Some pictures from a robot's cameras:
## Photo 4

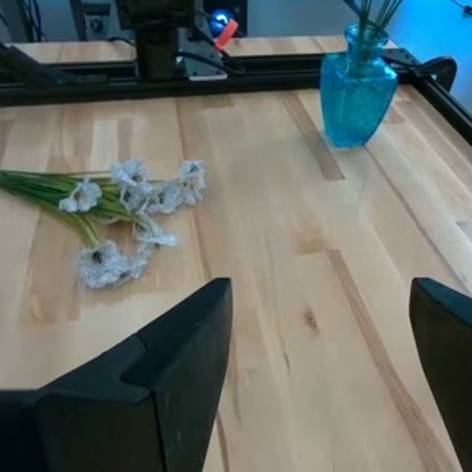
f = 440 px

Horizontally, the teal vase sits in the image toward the right.
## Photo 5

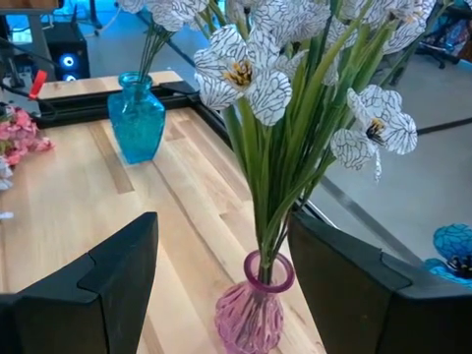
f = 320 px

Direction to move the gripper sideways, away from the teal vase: right.
